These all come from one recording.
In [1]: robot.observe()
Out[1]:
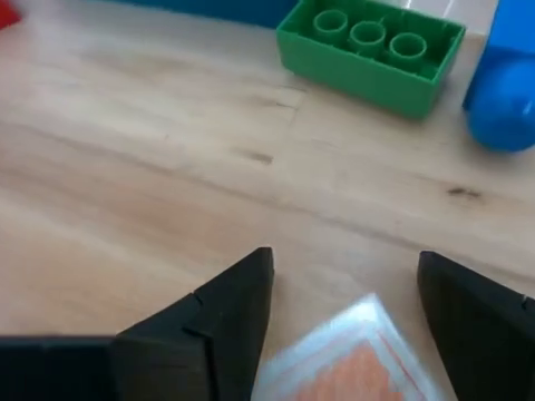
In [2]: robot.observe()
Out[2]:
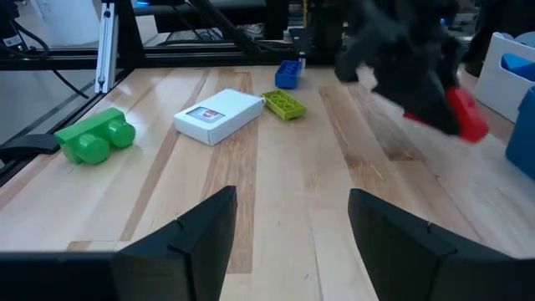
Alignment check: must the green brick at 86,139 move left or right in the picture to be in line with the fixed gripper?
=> right
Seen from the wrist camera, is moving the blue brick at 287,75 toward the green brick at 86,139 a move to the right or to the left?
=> left
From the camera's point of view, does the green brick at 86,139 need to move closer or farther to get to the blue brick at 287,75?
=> farther
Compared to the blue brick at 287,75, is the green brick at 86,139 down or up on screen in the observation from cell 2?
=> down
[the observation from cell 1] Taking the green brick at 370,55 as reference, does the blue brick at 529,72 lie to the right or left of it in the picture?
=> right
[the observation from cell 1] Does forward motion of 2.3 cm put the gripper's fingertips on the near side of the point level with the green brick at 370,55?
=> Yes
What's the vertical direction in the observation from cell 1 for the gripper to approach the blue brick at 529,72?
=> up
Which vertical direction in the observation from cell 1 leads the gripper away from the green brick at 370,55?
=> down
